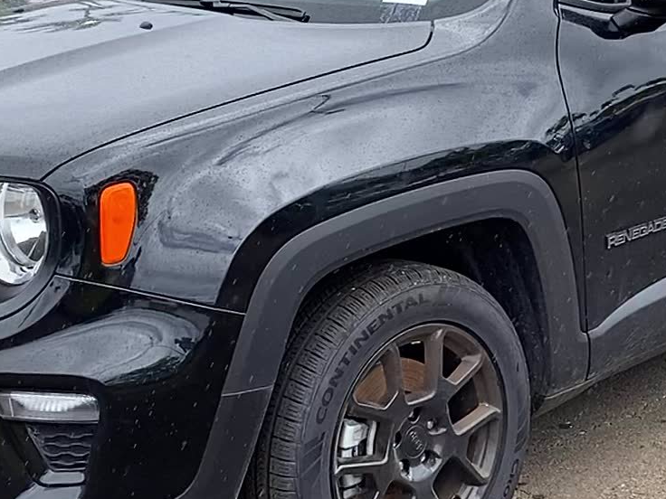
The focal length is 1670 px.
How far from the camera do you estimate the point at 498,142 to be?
3638 mm

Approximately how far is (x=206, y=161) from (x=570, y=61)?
1034mm

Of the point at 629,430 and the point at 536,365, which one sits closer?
the point at 536,365

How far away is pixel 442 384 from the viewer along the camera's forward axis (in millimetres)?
3629

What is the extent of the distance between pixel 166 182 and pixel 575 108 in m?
1.08

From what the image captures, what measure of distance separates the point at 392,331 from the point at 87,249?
0.69 metres

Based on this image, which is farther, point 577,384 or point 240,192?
point 577,384

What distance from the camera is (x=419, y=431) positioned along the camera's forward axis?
11.9 ft

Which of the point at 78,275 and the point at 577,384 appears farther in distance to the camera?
the point at 577,384

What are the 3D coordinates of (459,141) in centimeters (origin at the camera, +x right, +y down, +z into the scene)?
(27, -23, 357)

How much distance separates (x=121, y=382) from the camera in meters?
3.14

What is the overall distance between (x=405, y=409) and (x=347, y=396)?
0.19 meters

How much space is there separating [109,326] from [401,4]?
3.92ft

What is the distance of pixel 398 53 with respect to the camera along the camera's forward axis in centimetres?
367

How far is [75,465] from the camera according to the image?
3.20 m

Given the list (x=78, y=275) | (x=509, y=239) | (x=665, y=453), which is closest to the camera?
(x=78, y=275)

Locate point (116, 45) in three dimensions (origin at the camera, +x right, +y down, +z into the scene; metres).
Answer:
(-0.49, -0.46, 3.79)

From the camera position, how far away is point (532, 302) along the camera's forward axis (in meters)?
3.84

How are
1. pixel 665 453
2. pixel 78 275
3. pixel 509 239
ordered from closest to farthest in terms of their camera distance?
pixel 78 275
pixel 509 239
pixel 665 453

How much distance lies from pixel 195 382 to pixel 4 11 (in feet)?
5.12

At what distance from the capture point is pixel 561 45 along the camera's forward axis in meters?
3.86

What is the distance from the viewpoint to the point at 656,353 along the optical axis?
429 cm

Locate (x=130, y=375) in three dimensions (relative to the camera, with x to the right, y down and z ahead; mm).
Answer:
(-373, 234, 3141)
